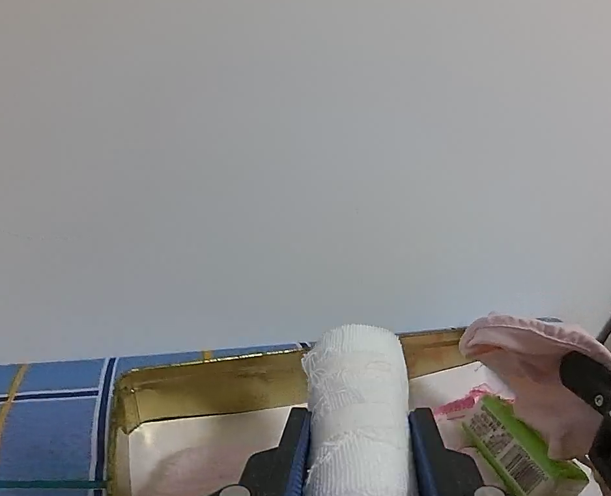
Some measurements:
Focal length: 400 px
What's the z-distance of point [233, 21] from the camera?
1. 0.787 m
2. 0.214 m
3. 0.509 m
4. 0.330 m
2. 0.214 m
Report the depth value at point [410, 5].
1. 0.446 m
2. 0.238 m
2. 0.238 m
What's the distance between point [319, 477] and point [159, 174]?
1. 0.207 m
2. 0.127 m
1. 0.207 m
